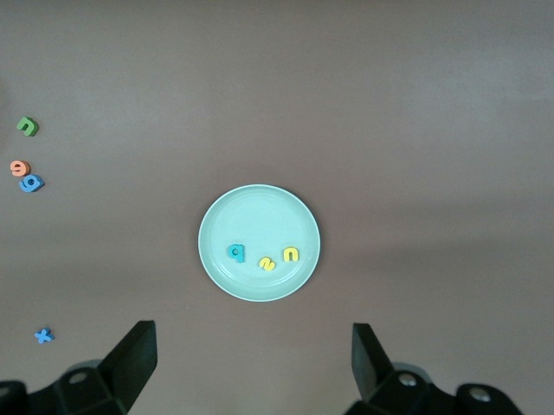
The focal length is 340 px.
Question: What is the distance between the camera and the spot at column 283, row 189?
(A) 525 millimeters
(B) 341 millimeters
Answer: (A) 525 millimeters

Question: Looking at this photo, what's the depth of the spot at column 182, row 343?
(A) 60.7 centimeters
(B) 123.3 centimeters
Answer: (A) 60.7 centimeters

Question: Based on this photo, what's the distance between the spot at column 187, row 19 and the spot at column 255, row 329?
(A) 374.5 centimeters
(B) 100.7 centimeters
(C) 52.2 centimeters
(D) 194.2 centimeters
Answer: (C) 52.2 centimeters

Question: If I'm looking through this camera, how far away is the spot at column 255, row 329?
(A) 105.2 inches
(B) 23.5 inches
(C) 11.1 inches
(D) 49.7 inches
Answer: (B) 23.5 inches

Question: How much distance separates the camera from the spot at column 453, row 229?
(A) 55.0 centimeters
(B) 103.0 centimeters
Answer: (A) 55.0 centimeters

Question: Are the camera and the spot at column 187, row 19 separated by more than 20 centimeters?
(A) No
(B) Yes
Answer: (B) Yes

